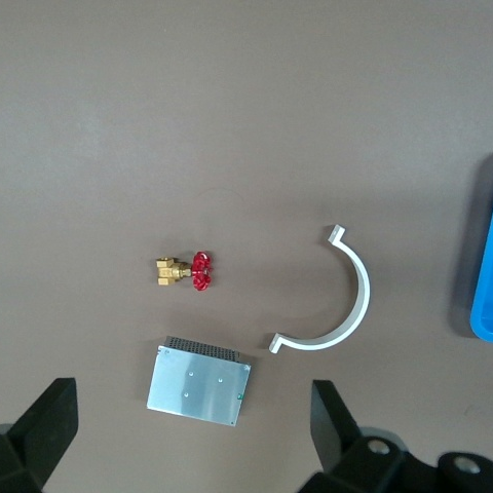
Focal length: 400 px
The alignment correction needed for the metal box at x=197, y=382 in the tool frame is 2.0 centimeters left and 15.4 centimeters down.
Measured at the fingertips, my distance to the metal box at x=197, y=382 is 40.6 centimeters.
